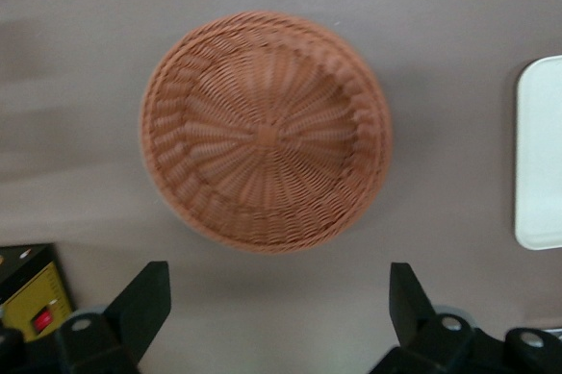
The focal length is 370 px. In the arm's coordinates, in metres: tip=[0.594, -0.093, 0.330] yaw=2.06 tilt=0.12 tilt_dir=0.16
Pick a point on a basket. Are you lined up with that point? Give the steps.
Basket: at (265, 133)
Spot straight below the gripper: (309, 120)
Gap right in the image ≈ -0.055 m
Gap up in the image ≈ -0.017 m
Image right, in the arm's axes = (cos(yaw), sin(yaw)) = (cos(2.06), sin(2.06)) = (-0.470, 0.883)
Image up, in the arm's axes = (-sin(yaw), cos(yaw)) = (-0.883, -0.470)
Move = gap right × image right + gap up × image up = -0.055 × (-0.470, 0.883) + (-0.017) × (-0.883, -0.470) = (0.041, -0.041) m
New position = tip + move = (0.594, -0.093) + (0.041, -0.041) = (0.635, -0.134) m
Distance to move = √(0.041² + (-0.041)²) = 0.058 m
Lined up (within 0.02 m)? 0.058 ≥ 0.02, so no
